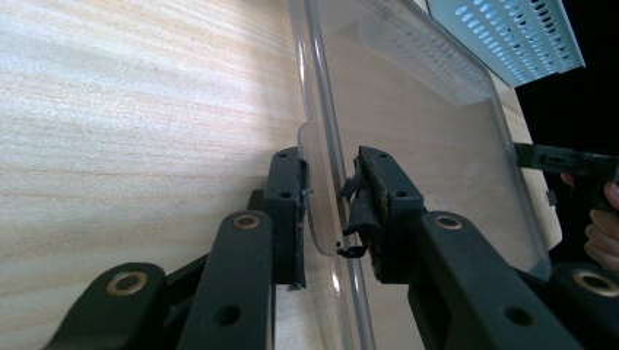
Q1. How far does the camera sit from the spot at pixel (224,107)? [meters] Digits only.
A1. 0.10

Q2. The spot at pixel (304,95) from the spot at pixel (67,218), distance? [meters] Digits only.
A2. 0.09

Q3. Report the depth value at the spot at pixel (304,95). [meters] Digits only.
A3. 0.13

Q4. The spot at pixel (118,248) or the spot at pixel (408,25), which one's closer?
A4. spot at pixel (118,248)

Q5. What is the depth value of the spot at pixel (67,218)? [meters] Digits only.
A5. 0.07

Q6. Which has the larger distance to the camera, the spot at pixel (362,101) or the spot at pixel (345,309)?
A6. spot at pixel (362,101)

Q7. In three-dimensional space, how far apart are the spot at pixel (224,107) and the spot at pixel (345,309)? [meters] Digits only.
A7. 0.08

